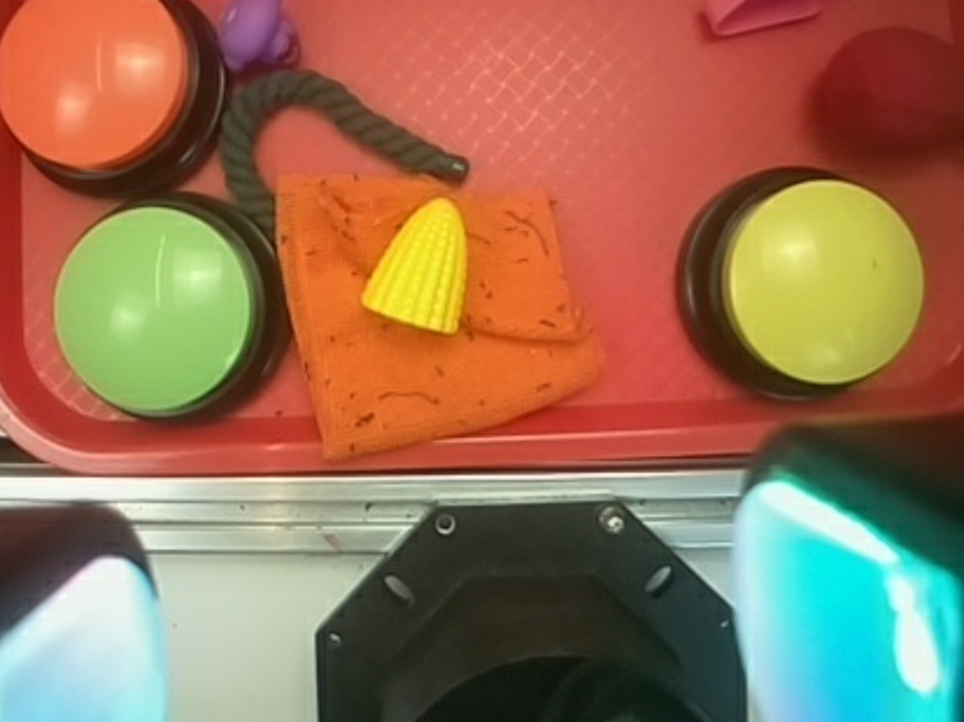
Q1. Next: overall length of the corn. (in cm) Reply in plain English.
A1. Estimated 4.4 centimeters.

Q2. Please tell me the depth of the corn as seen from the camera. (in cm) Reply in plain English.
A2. Roughly 24.7 centimeters from the viewpoint.

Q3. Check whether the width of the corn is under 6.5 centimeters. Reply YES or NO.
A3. YES

